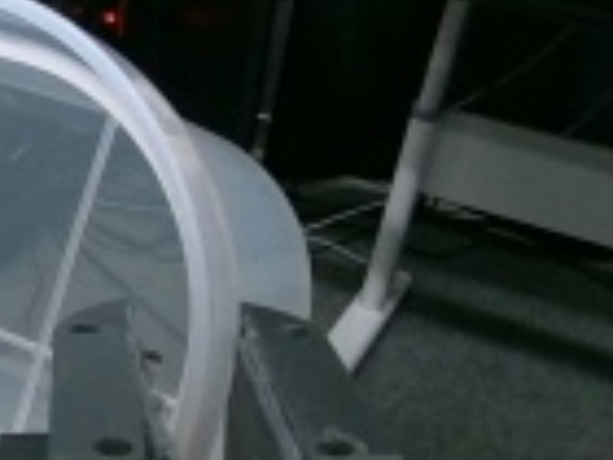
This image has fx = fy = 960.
Which one is deeper in the image, the spot at (221, 72) or the spot at (409, 173)?
The spot at (221, 72) is further.
Is the gap between the camera and the spot at (610, 339) smaller than 300cm?
yes
I want to know how far the spot at (492, 383) is from the camera.
Close to 164cm.
Along the camera's viewing axis, how much farther is the spot at (396, 146) than the spot at (457, 453)?
About 54cm further away.
80cm: is the spot at (496, 146) farther than that from the camera?
yes
Kindly provide the distance between the spot at (610, 339) and the spot at (396, 146).
Looks like 54cm.
Please estimate how far the spot at (492, 383) lies from the spot at (221, 72).
I'd say 73cm.
